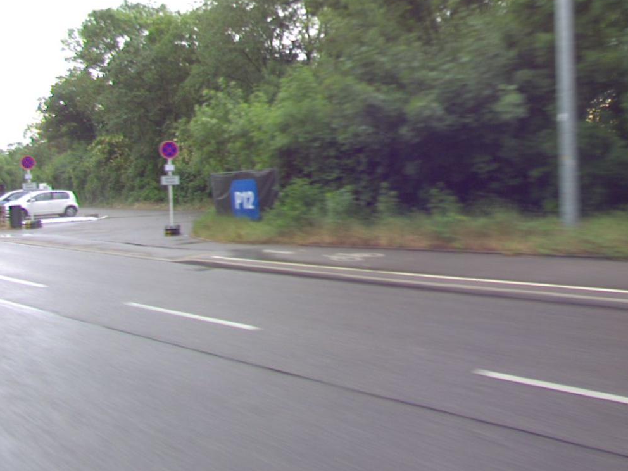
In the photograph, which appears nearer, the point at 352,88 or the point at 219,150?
the point at 352,88

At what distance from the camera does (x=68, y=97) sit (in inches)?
3062

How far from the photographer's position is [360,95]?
13.8 metres

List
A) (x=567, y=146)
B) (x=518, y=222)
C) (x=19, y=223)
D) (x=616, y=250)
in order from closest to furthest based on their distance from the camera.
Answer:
(x=616, y=250)
(x=567, y=146)
(x=518, y=222)
(x=19, y=223)

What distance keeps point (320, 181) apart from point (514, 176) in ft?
20.9

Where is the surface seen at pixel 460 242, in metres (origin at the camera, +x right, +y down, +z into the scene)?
(3.04, 0.15, 12.85)

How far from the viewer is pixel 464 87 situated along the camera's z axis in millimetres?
13617

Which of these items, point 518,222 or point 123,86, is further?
point 123,86

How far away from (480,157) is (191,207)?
3124 cm

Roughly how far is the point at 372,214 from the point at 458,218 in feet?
13.4

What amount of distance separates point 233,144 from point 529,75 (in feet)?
43.5

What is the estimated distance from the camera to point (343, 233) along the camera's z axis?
50.1 ft

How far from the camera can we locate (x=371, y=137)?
15.9m

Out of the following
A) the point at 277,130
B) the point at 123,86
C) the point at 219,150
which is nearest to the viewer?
the point at 277,130

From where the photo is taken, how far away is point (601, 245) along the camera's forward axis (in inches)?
414

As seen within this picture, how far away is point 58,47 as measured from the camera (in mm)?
59124

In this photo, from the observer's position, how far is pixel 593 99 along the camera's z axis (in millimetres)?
13418

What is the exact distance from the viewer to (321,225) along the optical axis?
16.3 metres

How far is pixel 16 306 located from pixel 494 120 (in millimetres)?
9513

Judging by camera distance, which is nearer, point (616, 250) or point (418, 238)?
point (616, 250)

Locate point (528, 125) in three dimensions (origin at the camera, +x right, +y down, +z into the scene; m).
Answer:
(5.23, -2.61, 14.71)

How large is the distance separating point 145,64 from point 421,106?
42.6 m

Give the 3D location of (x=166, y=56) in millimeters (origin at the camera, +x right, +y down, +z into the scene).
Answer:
(-10988, -13316, 49563)
